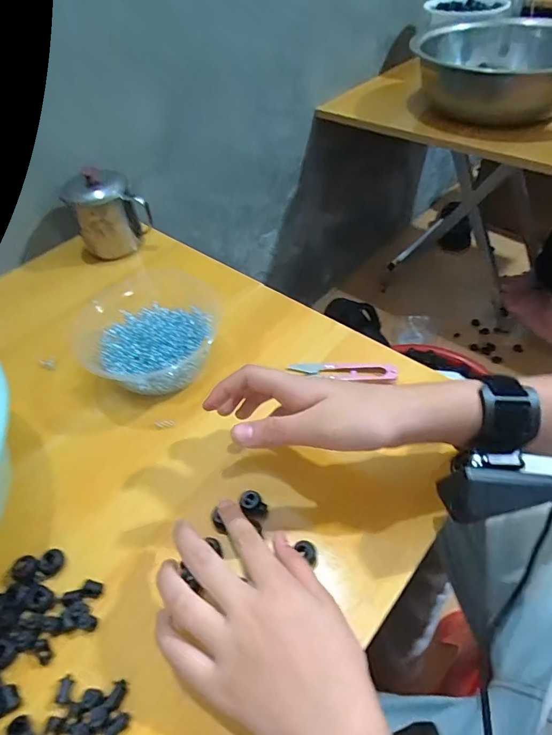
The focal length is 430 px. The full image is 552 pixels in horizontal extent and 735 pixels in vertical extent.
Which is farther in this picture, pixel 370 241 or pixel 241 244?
pixel 370 241

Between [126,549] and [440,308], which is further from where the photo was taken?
[440,308]

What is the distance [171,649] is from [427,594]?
0.465 meters

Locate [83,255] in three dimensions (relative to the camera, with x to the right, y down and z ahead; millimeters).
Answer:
(-257, -150, 574)

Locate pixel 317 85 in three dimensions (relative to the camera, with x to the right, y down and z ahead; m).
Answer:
(0.078, -0.528, 0.802)

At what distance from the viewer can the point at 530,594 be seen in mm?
355

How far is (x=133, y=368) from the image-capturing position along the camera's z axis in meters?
0.391

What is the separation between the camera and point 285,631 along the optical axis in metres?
0.234

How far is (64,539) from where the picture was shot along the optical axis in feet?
1.073

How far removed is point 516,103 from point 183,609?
868 millimetres

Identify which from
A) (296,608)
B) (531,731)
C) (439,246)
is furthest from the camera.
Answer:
(439,246)

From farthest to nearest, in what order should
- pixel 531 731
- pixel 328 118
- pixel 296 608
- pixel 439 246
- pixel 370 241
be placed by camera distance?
pixel 370 241 → pixel 439 246 → pixel 328 118 → pixel 531 731 → pixel 296 608

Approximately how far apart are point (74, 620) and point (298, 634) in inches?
6.18

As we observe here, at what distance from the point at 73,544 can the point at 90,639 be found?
0.068 metres

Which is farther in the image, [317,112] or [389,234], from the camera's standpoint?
[389,234]

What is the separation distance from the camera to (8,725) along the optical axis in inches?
9.80

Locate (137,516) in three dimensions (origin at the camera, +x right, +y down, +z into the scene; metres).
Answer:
(-0.108, 0.116, 0.335)

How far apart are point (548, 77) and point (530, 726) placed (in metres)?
0.817

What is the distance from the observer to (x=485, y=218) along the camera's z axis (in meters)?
1.353

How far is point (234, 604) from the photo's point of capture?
24.4 centimetres

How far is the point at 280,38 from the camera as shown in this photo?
2.235ft

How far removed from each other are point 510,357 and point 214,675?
105.5 cm

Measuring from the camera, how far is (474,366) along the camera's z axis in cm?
91.6
